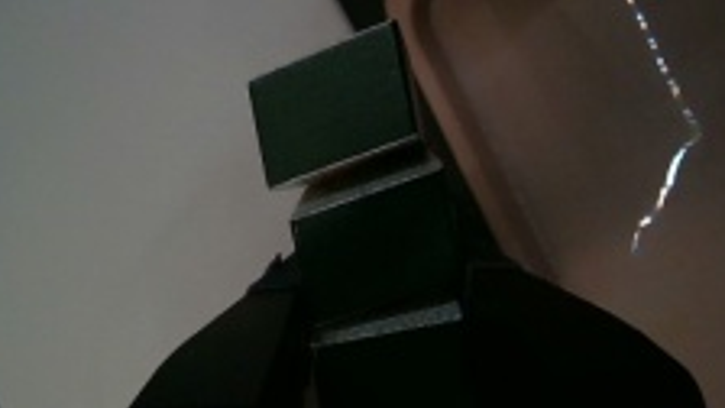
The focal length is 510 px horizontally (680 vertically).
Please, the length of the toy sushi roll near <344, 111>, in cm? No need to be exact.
4 cm.
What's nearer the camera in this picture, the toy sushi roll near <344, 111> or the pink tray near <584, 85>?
The toy sushi roll.
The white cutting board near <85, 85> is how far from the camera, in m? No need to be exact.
0.27 m.
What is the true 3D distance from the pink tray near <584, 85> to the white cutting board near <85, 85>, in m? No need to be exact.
0.25 m.
